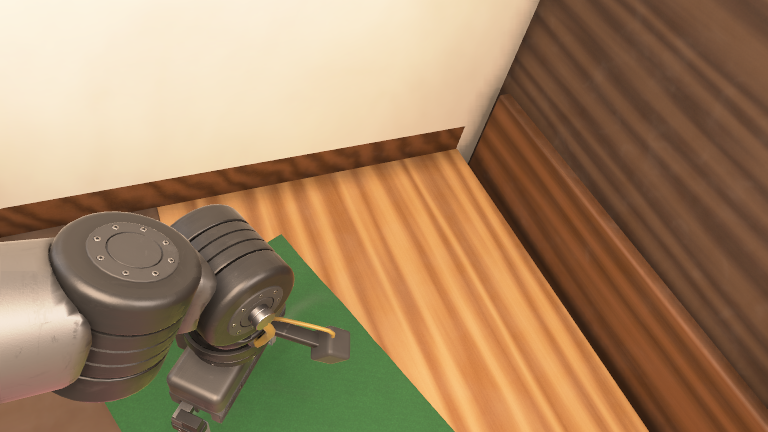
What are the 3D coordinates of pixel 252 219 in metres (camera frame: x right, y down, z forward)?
(-0.196, 0.005, 0.784)

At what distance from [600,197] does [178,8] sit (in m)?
0.582

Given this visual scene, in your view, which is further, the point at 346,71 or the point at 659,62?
the point at 346,71

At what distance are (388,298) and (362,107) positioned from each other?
0.928 ft

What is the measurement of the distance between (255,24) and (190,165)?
23.1 cm

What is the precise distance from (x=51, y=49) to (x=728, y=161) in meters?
0.714

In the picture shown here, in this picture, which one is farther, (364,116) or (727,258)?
(364,116)

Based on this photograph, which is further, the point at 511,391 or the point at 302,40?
the point at 511,391

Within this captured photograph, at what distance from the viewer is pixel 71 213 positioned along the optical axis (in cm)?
70.9

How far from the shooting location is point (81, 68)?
559 millimetres

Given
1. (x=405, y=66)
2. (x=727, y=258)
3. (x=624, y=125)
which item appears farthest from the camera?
(x=405, y=66)

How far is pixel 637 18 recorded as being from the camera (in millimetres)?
623

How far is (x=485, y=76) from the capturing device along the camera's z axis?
2.755 ft

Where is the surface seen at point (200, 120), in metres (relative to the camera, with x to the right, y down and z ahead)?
(-0.236, -0.123, 0.677)

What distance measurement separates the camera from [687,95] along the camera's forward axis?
58.7cm

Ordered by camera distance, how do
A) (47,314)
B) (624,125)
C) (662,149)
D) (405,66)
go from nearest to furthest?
(47,314) → (662,149) → (624,125) → (405,66)

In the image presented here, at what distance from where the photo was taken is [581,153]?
0.749 m

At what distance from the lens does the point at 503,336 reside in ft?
2.425

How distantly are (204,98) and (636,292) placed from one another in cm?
60.7

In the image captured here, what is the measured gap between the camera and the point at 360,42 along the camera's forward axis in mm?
684

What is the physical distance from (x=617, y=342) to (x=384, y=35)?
1.741 ft

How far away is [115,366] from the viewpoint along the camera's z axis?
0.900ft

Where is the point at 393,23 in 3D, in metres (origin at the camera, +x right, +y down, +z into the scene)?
(0.012, -0.250, 0.682)
